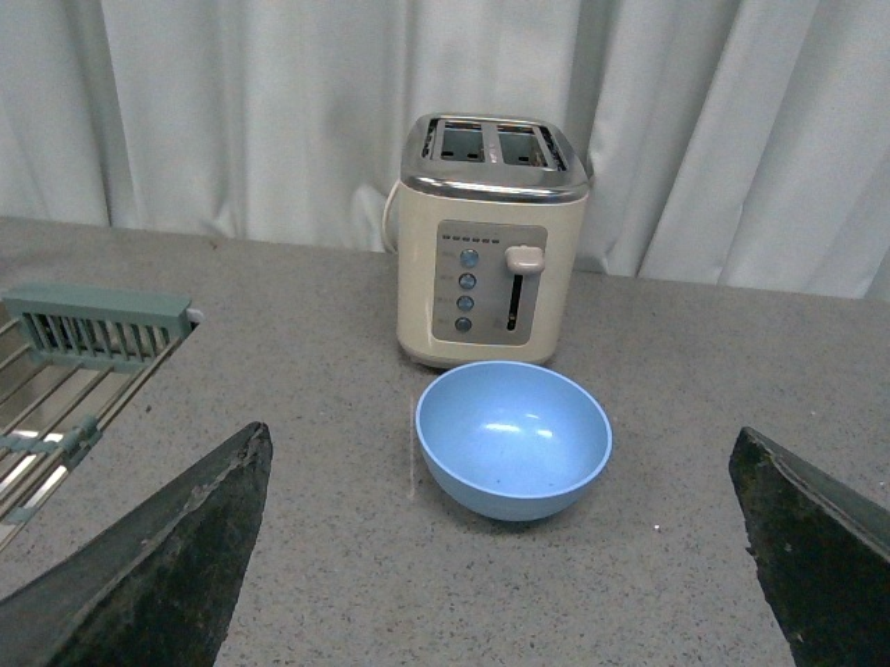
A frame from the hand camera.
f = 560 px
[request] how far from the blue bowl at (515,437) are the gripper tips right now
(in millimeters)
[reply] 344 mm in a straight line.
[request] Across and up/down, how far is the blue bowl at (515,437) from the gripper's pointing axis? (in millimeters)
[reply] It's 46 mm right and 217 mm down in the gripper's frame.
